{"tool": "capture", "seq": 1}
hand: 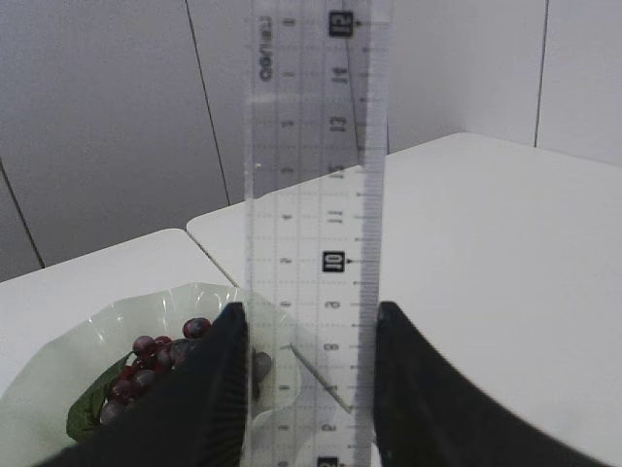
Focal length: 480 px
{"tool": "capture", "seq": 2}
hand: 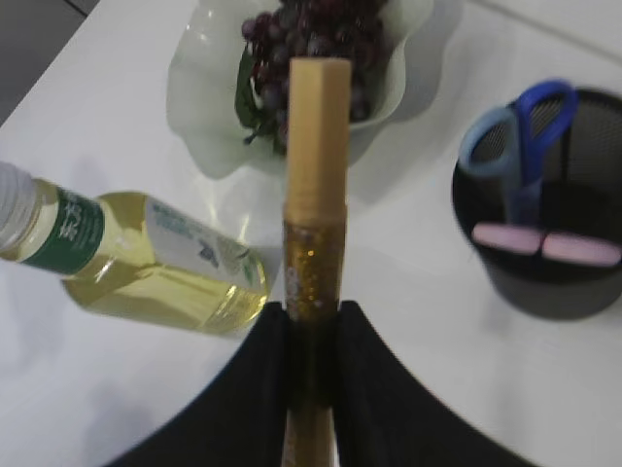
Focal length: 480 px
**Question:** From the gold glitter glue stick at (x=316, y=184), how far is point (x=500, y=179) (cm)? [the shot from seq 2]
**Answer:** 15.8 cm

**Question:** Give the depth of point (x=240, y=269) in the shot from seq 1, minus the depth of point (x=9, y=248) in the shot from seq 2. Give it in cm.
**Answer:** 36.3 cm

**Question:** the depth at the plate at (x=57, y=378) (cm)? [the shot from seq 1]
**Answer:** 37.8 cm

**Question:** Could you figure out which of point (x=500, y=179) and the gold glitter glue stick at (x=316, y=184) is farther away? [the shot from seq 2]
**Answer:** Point (x=500, y=179)

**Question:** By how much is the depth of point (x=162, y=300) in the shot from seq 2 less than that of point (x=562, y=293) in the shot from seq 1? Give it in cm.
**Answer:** 18.4 cm

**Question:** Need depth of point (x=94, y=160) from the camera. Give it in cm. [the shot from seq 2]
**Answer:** 51.1 cm

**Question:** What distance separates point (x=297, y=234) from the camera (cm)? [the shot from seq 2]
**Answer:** 9.6 cm

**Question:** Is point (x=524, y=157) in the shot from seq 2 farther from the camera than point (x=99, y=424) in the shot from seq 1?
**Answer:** No

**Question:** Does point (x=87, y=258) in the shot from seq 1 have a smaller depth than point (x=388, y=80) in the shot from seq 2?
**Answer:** No

